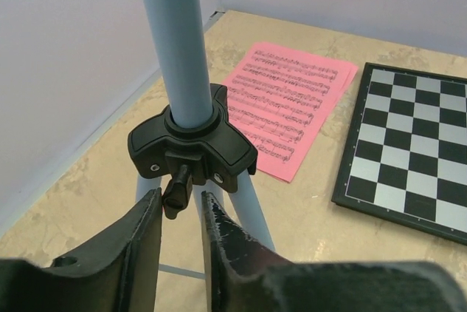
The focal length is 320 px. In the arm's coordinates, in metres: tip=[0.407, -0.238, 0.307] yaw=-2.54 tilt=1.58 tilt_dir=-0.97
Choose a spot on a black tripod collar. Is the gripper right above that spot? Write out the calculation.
Black tripod collar: pixel (190, 144)
Where the gripper would land: (181, 199)
Offset right in the image ≈ 0.009 m
Offset up in the image ≈ 0.007 m
Image right, in the arm's axes = (cos(yaw), sin(yaw)) = (cos(-2.54), sin(-2.54)) = (-0.824, -0.566)
Image up, in the arm's axes = (-sin(yaw), cos(yaw)) = (0.566, -0.824)
Move = offset right × image right + offset up × image up = 0.009 × (-0.824, -0.566) + 0.007 × (0.566, -0.824) = (-0.003, -0.011) m
Target = tip + move = (0.407, -0.238) + (-0.003, -0.011) = (0.404, -0.249) m
Distance to move = √((-0.003)² + (-0.011)²) = 0.011 m
Lined up (within 0.02 m)? 0.011 < 0.02, so yes
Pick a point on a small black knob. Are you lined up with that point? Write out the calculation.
Small black knob: pixel (175, 197)
Where the gripper would land: (181, 199)
Offset right in the image ≈ 0.001 m
Offset up in the image ≈ -0.009 m
Image right, in the arm's axes = (cos(yaw), sin(yaw)) = (cos(-2.54), sin(-2.54)) = (-0.824, -0.566)
Image up, in the arm's axes = (-sin(yaw), cos(yaw)) = (0.566, -0.824)
Move = offset right × image right + offset up × image up = 0.001 × (-0.824, -0.566) + (-0.009) × (0.566, -0.824) = (-0.006, 0.007) m
Target = tip + move = (0.407, -0.238) + (-0.006, 0.007) = (0.401, -0.231) m
Distance to move = √((-0.006)² + 0.007²) = 0.009 m
Lined up (within 0.02 m)? 0.009 < 0.02, so yes
